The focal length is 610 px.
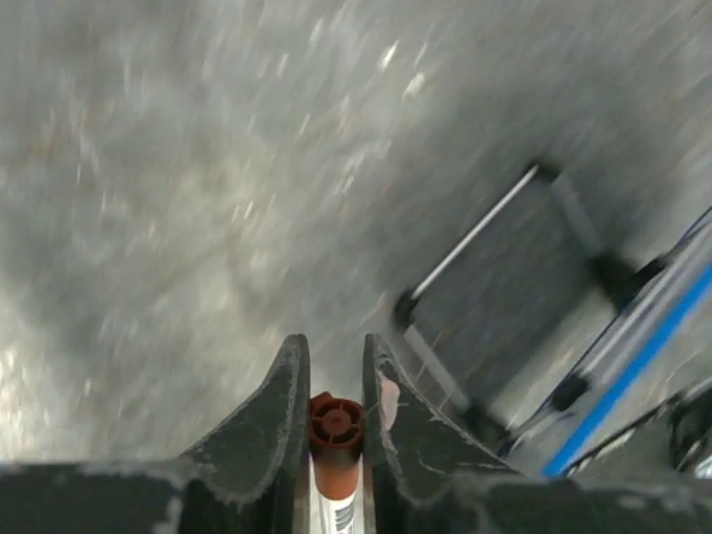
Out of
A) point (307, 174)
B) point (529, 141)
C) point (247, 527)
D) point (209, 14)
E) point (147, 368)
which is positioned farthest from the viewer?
point (529, 141)

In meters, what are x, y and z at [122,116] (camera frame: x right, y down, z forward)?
(-0.109, -0.070, 0.284)

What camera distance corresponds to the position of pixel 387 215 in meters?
0.369

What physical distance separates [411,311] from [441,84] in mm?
141

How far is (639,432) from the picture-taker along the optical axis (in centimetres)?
55.1

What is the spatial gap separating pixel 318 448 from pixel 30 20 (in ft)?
0.774

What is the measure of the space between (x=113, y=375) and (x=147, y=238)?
0.238 ft

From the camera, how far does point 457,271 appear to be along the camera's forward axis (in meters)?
0.405

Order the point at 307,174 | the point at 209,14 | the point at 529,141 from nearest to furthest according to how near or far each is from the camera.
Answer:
the point at 209,14 → the point at 307,174 → the point at 529,141

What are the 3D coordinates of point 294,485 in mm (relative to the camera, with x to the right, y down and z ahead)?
(-9, 33, 92)

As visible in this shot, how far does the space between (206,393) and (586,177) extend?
306 millimetres

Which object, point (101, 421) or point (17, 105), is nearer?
point (17, 105)

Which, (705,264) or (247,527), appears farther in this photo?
(705,264)

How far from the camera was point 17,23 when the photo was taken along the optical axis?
0.840 feet

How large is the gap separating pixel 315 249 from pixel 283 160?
0.054m

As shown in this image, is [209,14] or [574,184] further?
[574,184]

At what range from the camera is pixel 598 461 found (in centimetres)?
52.9

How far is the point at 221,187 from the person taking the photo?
0.315 meters

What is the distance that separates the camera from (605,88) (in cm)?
43.8

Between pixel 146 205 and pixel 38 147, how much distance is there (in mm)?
53

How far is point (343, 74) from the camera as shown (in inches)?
13.20

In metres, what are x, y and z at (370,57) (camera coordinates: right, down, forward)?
(0.008, -0.117, 0.341)

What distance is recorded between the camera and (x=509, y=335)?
1.447 ft
